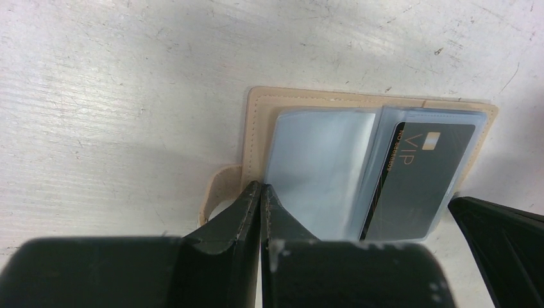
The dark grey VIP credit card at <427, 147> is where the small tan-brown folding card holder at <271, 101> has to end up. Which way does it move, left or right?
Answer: Right
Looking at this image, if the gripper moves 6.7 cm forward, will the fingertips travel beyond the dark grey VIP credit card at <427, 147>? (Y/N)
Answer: Y
